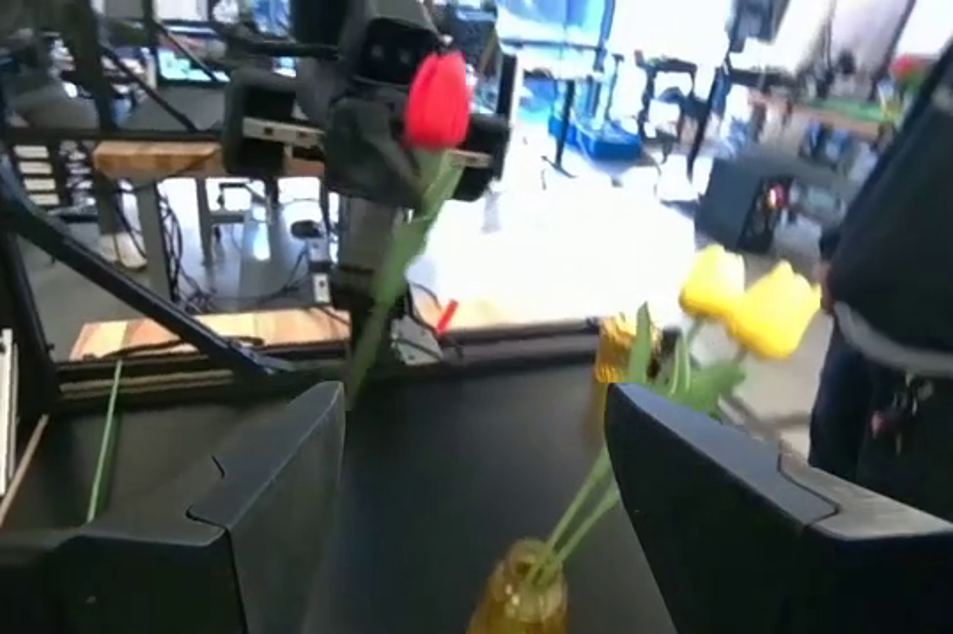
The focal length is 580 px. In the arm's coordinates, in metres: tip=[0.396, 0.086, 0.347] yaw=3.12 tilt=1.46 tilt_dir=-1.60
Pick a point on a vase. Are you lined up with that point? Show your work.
Vase: at (521, 608)
Going straight down, the gripper lands: below the image
Offset right in the image ≈ 0.057 m
Offset up in the image ≈ 0.142 m
Image right, in the arm's axes = (cos(yaw), sin(yaw)) = (cos(3.12), sin(3.12)) = (-1.000, 0.022)
Image up, in the arm's axes = (-sin(yaw), cos(yaw)) = (-0.022, -1.000)
Move = offset right × image right + offset up × image up = 0.057 × (-1.000, 0.022) + 0.142 × (-0.022, -1.000) = (-0.060, -0.141) m
Goal = tip + move = (0.396, 0.086) + (-0.060, -0.141) = (0.336, -0.055) m
Distance to move = √((-0.060)² + (-0.141)²) = 0.153 m
Lined up (within 0.02 m)? 0.153 ≥ 0.02, so no
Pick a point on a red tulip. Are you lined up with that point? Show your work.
Red tulip: at (434, 121)
Going straight down, the gripper lands: below the image
Offset right in the image ≈ -0.012 m
Offset up in the image ≈ 0.199 m
Image right, in the arm's axes = (cos(yaw), sin(yaw)) = (cos(3.12), sin(3.12)) = (-1.000, 0.022)
Image up, in the arm's axes = (-sin(yaw), cos(yaw)) = (-0.022, -1.000)
Move = offset right × image right + offset up × image up = -0.012 × (-1.000, 0.022) + 0.199 × (-0.022, -1.000) = (0.008, -0.199) m
Goal = tip + move = (0.396, 0.086) + (0.008, -0.199) = (0.404, -0.113) m
Distance to move = √(0.008² + (-0.199)²) = 0.199 m
Lined up (within 0.02 m)? 0.199 ≥ 0.02, so no
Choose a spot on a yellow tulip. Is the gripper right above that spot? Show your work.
Yellow tulip: at (778, 307)
Going straight down, the gripper lands: below the image
Offset right in the image ≈ 0.174 m
Offset up in the image ≈ 0.181 m
Image right, in the arm's axes = (cos(yaw), sin(yaw)) = (cos(3.12), sin(3.12)) = (-1.000, 0.022)
Image up, in the arm's axes = (-sin(yaw), cos(yaw)) = (-0.022, -1.000)
Move = offset right × image right + offset up × image up = 0.174 × (-1.000, 0.022) + 0.181 × (-0.022, -1.000) = (-0.178, -0.177) m
Goal = tip + move = (0.396, 0.086) + (-0.178, -0.177) = (0.218, -0.091) m
Distance to move = √((-0.178)² + (-0.177)²) = 0.251 m
Lined up (within 0.02 m)? 0.251 ≥ 0.02, so no
